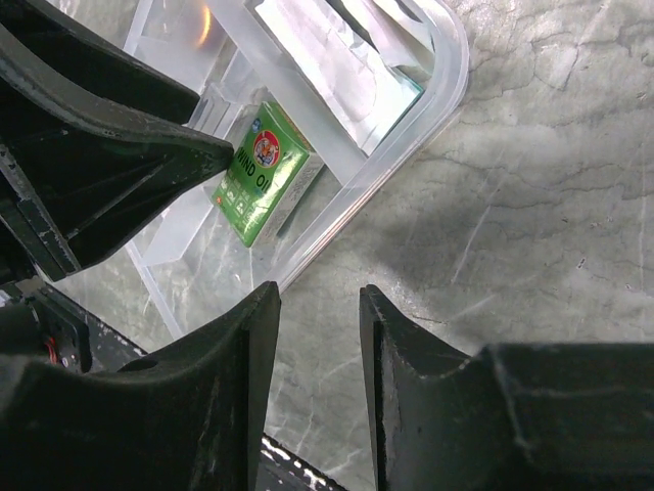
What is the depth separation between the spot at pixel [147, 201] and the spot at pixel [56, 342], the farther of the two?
24.3 centimeters.
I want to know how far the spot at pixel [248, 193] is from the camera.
17.5 centimeters.
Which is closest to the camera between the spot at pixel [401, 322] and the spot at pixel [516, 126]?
The spot at pixel [401, 322].
